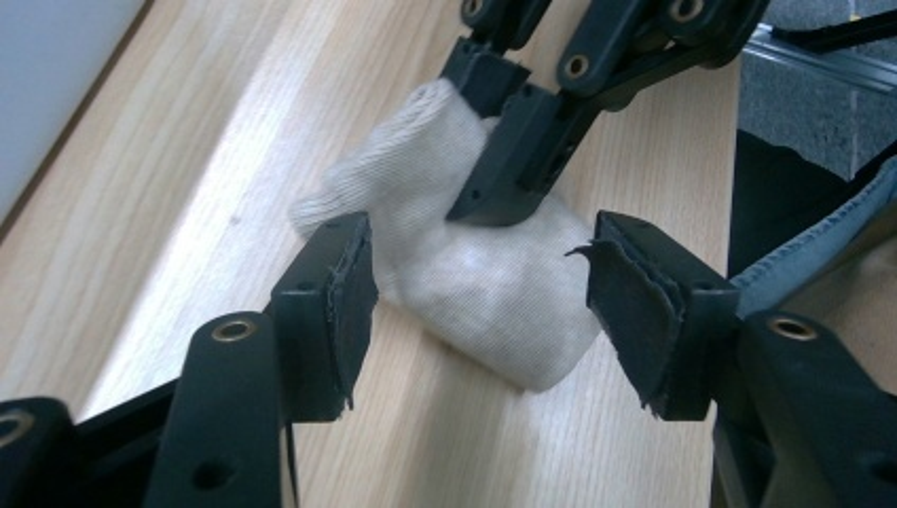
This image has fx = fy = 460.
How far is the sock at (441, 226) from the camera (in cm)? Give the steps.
Physical span ≈ 8.1 cm
Edges: (360, 145), (576, 360)
Span in pixels = √((576 − 360)² + (360 − 145)²) = 305 px
Depth = focal length × physical span / span in pixels = 460 × 8.1 / 305 = 12.2 cm
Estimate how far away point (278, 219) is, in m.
0.15
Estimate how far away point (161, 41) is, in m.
0.16
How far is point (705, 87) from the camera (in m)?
0.18
